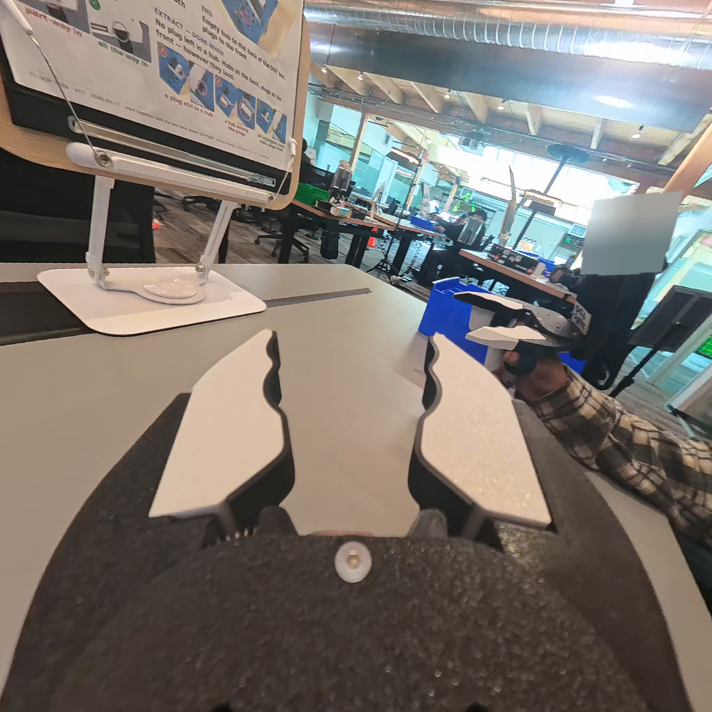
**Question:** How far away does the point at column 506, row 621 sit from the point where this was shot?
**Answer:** 4.3 cm

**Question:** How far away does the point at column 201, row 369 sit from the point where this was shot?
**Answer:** 30.5 cm

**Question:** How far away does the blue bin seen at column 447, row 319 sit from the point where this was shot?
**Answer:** 57.5 cm

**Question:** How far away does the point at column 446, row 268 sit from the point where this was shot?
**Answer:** 426.2 cm

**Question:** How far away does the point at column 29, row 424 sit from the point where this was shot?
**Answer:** 20.3 cm

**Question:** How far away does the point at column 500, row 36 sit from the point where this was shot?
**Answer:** 299.8 cm

